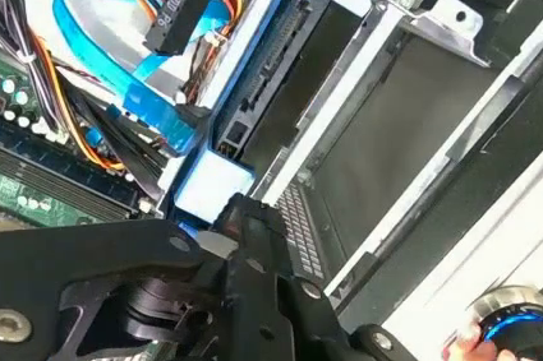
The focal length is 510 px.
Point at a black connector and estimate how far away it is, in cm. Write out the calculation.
Location: (185, 4)
Endpoints: (163, 4), (197, 21)
Apparent size = sqrt((197 - 163)**2 + (21 - 4)**2) = 38 px
True size ~ 1.1 cm
Distance = focal length * true size / apparent size = 510 * 1.1 / 38 = 14.8 cm
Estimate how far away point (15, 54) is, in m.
0.253
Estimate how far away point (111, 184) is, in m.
0.329
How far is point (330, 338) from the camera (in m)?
0.110
